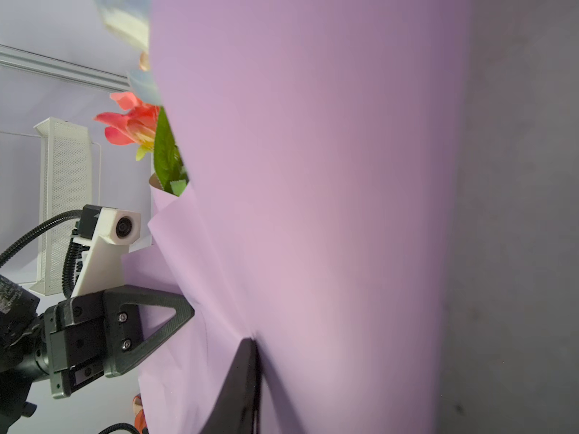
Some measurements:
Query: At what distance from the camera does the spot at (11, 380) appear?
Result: Approximately 21.2 centimetres
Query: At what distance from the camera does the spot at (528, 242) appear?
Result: Approximately 5.2 centimetres
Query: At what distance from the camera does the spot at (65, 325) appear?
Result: Approximately 17.5 centimetres
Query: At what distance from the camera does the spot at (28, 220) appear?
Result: Approximately 49.9 centimetres
